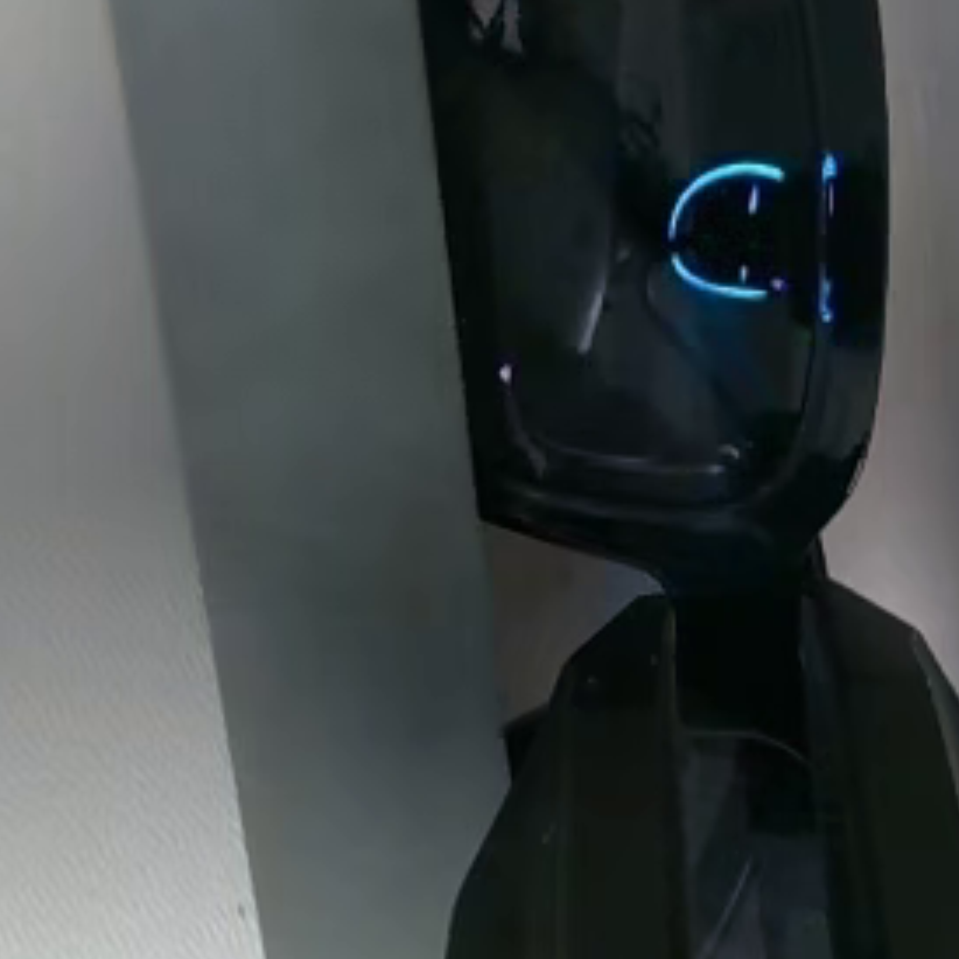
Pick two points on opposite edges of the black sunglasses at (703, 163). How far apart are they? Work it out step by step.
Physical size ~ 4.0 cm
Opposite edges: (443, 194), (888, 142)
Size in the image = sqrt((888 - 443)**2 + (194 - 142)**2) = 448 px
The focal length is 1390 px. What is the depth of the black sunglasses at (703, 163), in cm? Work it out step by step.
Depth = focal length * physical size / size in the image = 1390 * 4.0 / 448 = 12.4 cm
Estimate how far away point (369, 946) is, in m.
0.15
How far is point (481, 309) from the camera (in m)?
0.13
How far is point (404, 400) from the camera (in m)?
0.13
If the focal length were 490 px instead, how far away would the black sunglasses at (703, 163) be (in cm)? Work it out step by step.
Depth = focal length * physical size / size in the image = 490 * 4.0 / 448 = 4.4 cm
